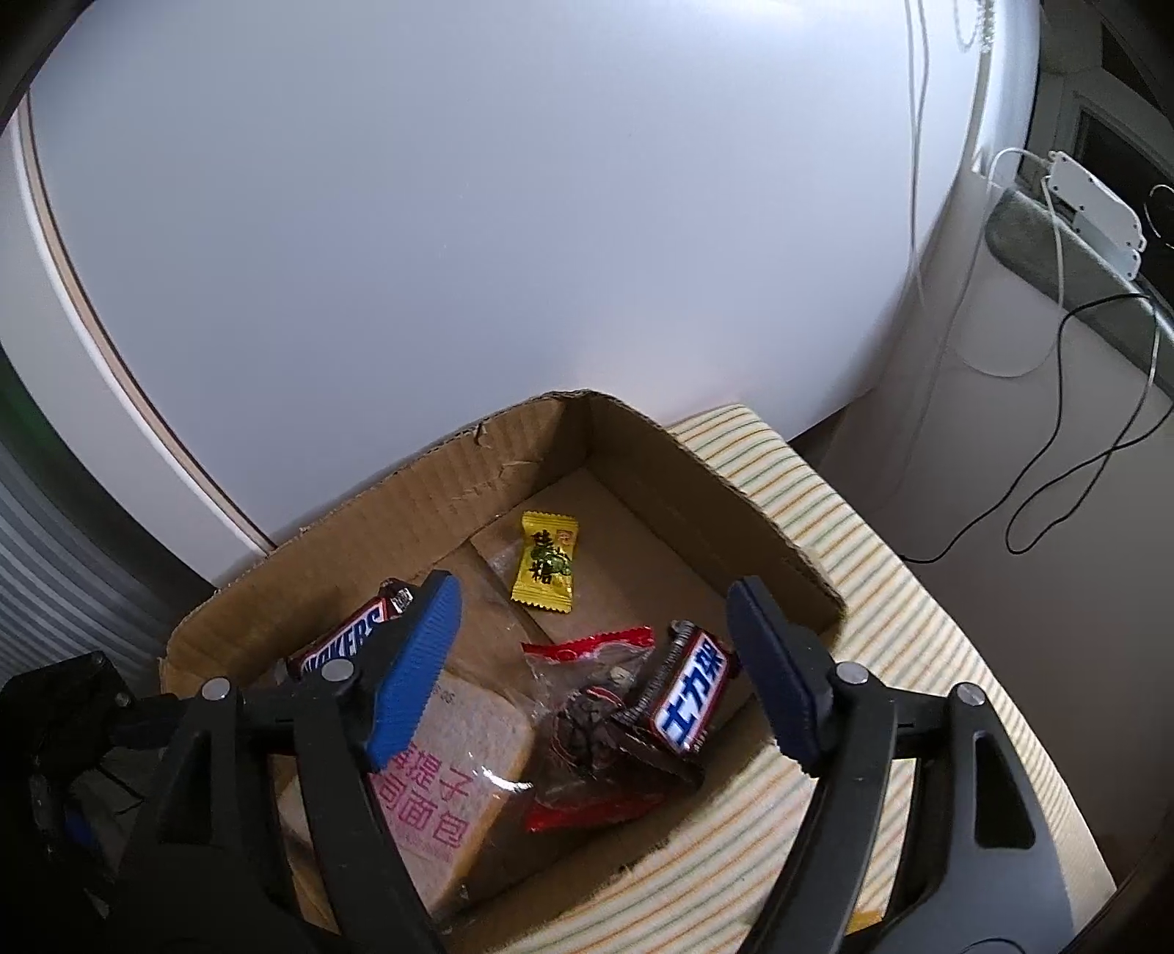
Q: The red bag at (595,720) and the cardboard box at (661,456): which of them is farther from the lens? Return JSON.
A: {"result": "cardboard box"}
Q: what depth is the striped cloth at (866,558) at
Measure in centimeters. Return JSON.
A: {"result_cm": 21.9}
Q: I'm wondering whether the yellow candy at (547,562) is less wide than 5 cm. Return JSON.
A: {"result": true}
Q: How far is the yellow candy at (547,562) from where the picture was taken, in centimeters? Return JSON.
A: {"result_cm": 20.8}
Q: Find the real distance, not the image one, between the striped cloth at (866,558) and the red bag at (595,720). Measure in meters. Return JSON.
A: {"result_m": 0.177}
